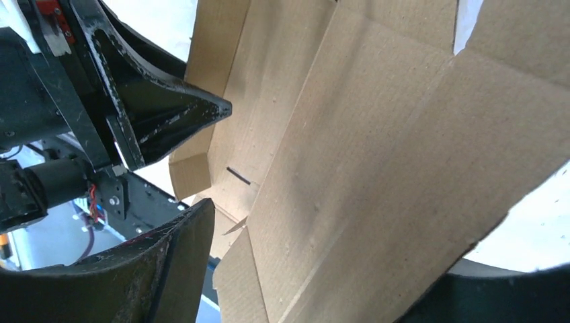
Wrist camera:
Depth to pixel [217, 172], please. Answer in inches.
12.1
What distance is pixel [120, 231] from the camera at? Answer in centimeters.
43.9
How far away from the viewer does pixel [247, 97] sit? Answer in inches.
10.2
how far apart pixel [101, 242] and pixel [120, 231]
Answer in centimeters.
7.6
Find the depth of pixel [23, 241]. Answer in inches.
27.1
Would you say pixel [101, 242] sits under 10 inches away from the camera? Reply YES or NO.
NO.
